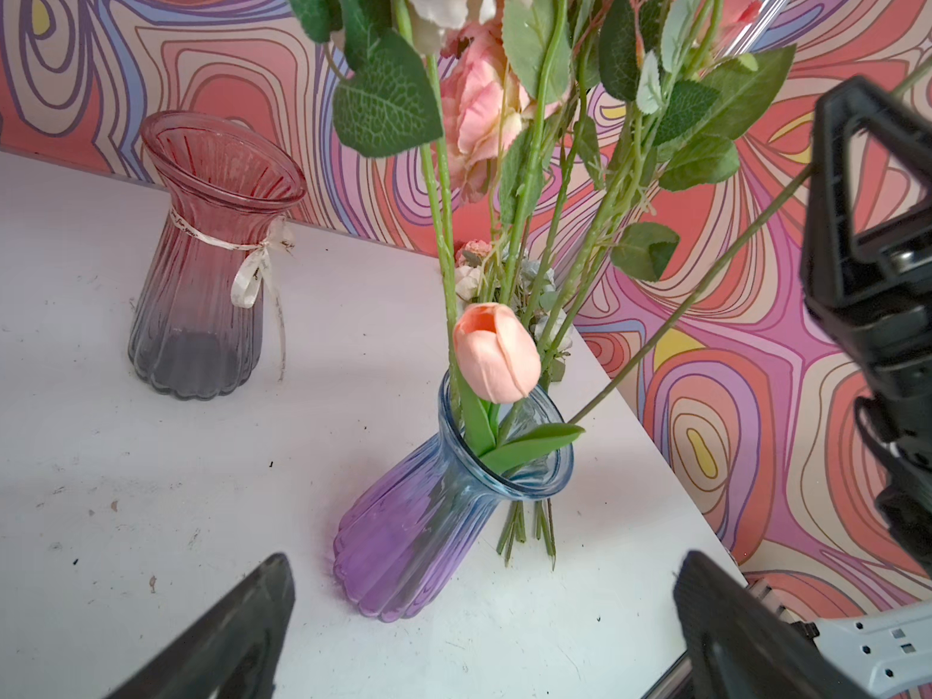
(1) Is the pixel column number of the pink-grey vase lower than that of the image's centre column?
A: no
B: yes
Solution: B
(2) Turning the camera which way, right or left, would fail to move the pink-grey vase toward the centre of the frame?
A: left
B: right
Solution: B
